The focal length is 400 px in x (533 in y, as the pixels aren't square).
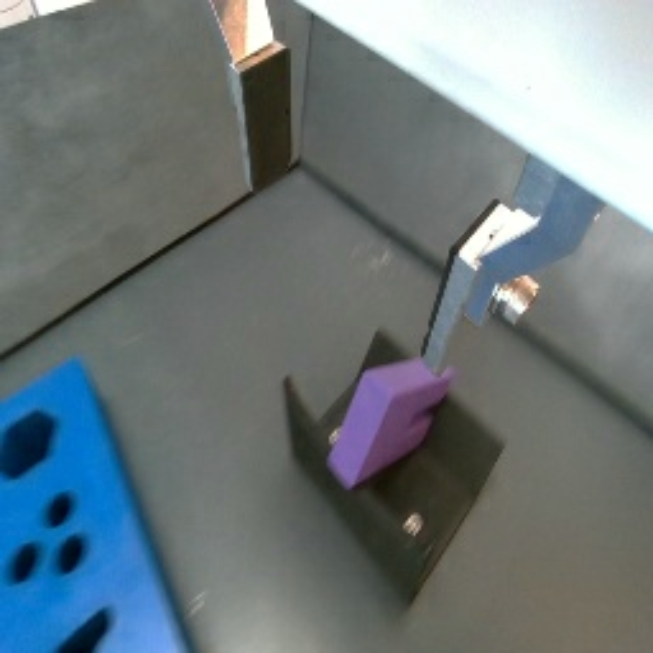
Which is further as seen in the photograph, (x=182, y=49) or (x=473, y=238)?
(x=182, y=49)

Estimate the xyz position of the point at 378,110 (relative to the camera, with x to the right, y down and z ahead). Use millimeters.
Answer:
(73, -198, 483)

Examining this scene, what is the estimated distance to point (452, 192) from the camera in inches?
16.73

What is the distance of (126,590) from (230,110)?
1.364 feet

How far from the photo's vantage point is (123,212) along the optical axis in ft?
1.419

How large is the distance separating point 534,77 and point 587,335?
13.81 inches

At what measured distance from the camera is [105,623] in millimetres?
230

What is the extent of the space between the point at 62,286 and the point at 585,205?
45.1 cm

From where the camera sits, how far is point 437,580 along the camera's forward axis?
0.271 meters

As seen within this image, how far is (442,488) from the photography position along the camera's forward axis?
0.980 feet

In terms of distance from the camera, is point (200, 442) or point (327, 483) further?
point (200, 442)

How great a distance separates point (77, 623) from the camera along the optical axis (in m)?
0.217

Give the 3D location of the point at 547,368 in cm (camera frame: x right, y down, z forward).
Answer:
(20.9, 2.7, 36.3)

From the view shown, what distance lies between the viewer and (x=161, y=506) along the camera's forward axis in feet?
0.994

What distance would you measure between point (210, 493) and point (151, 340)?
5.69 inches

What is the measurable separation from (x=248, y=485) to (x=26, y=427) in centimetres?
16.7

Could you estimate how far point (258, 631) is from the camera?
0.258m

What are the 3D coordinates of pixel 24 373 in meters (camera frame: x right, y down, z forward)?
(-0.277, 0.032, 0.372)

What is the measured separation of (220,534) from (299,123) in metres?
0.414

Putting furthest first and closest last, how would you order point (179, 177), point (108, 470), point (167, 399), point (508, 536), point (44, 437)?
point (179, 177) → point (167, 399) → point (44, 437) → point (508, 536) → point (108, 470)

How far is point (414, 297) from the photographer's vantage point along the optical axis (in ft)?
1.359

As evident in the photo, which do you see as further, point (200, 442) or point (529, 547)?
point (200, 442)

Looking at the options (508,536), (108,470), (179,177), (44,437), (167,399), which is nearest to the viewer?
(108,470)
